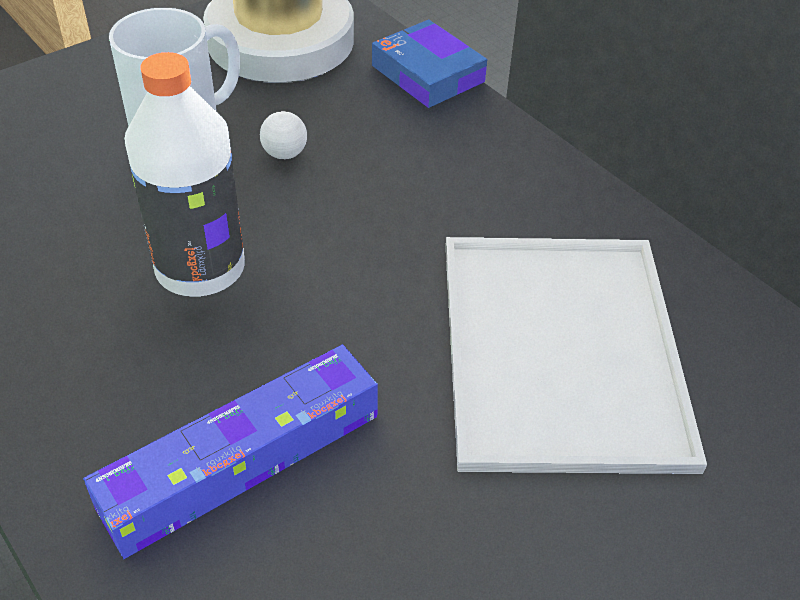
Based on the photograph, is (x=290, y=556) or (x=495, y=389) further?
(x=495, y=389)

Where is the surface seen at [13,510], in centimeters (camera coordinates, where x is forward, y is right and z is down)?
(59.5, -23.7, 12.9)

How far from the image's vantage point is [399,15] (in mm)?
2727

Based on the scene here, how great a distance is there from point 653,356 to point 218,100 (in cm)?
42.7

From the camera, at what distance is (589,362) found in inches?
26.88

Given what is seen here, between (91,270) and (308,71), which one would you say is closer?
(91,270)

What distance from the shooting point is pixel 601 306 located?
720 mm

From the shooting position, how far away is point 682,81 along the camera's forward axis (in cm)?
117.0

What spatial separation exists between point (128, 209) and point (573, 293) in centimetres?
36.0

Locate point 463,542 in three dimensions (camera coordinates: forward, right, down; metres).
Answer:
(0.588, 0.038, 0.147)

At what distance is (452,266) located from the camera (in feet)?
2.406

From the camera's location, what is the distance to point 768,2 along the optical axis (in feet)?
3.371

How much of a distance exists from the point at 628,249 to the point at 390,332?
0.204 m

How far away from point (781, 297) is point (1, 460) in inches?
22.26

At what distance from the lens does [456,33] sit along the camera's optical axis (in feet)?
8.765

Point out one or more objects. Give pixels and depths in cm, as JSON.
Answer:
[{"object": "ball", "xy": [283, 135], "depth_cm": 80.2}, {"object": "tray", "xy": [565, 359], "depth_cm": 68.4}]

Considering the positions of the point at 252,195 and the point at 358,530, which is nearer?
the point at 358,530

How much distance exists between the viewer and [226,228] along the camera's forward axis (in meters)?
0.691
